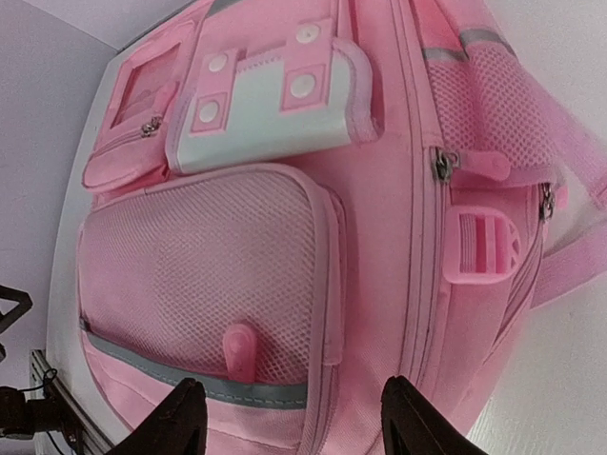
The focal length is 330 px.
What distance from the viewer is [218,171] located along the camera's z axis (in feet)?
0.480

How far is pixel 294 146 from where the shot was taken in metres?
0.143

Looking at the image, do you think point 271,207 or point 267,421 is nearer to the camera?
point 267,421

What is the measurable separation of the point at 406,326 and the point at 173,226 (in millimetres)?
112

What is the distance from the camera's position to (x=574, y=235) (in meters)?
0.150

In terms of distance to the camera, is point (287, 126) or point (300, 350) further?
point (287, 126)

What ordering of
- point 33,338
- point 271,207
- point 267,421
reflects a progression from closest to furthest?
point 267,421 < point 271,207 < point 33,338

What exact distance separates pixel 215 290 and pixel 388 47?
135mm

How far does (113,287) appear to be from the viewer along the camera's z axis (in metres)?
0.164

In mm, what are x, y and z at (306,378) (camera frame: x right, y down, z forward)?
(1, 53, 107)

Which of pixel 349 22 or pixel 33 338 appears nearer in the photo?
pixel 349 22

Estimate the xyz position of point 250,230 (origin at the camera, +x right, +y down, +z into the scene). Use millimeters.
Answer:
(-21, 1, 129)

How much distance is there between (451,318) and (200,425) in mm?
108

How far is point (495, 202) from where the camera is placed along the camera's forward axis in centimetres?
13.1

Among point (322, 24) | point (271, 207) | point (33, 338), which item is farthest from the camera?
point (33, 338)

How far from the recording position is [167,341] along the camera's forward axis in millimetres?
136

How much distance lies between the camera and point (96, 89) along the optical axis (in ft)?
2.077

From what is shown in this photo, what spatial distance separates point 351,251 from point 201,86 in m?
0.134

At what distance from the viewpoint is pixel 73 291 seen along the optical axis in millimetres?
472

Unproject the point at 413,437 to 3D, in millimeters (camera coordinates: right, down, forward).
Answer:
(26, 49, 63)

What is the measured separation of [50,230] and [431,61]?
2.490 feet

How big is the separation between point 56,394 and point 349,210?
652 mm

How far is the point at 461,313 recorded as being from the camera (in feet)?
0.427
